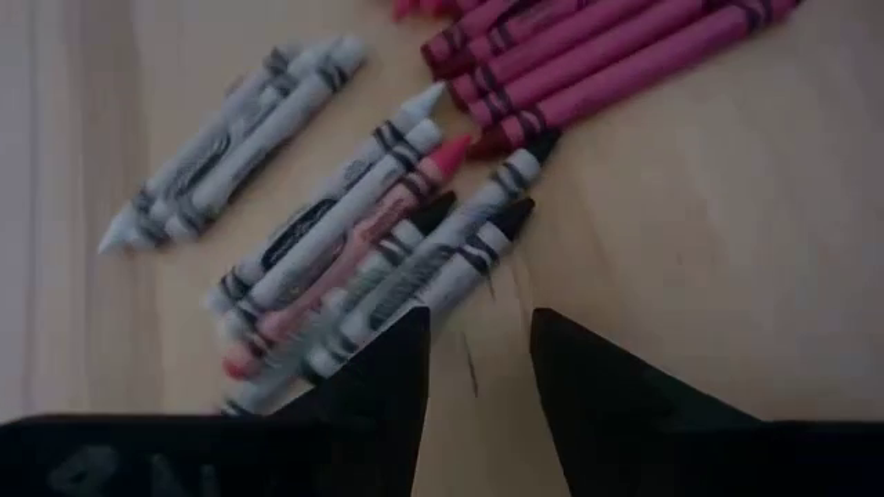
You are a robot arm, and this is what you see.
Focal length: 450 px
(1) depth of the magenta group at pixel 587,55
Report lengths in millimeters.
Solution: It's 116 mm away.
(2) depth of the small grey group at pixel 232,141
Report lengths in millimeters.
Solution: It's 137 mm away.
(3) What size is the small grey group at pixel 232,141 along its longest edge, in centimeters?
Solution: Probably 9.3 cm.
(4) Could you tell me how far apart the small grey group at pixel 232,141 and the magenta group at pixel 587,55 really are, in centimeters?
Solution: Close to 10.6 cm.
